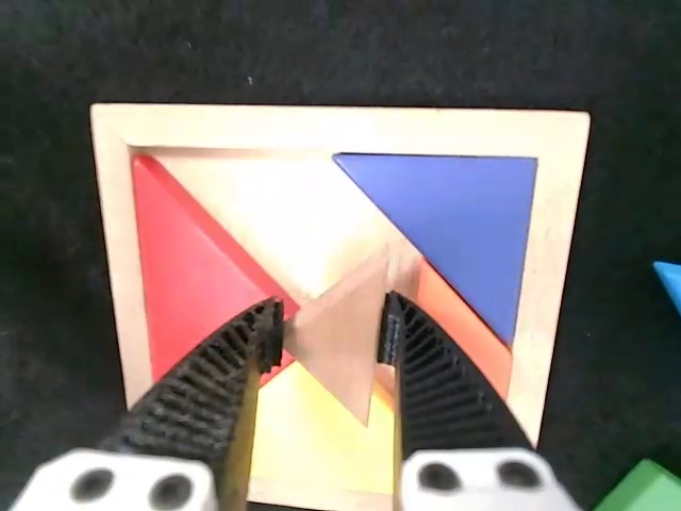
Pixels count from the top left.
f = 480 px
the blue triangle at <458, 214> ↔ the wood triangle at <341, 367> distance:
5 cm
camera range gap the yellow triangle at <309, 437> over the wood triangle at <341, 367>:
3 cm
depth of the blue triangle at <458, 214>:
13 cm
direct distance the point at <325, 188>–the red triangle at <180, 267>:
5 cm
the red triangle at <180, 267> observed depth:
15 cm
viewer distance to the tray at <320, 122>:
13 cm
